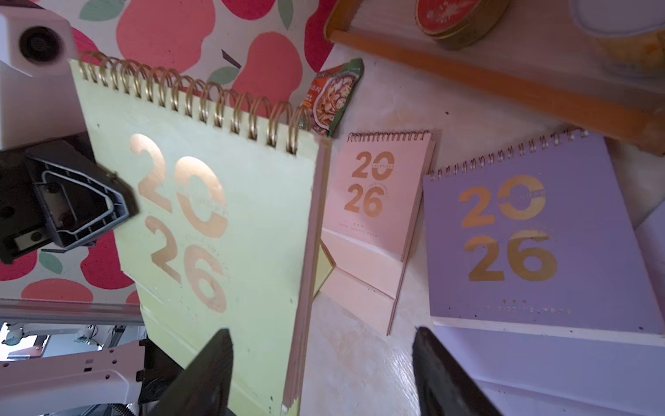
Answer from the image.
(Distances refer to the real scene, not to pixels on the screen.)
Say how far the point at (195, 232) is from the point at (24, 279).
approx 78.1 cm
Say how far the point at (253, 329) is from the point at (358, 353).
approx 22.9 cm
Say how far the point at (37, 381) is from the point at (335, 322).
approx 36.0 cm
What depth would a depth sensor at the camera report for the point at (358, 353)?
The point at (358, 353) sits about 34.3 cm away.
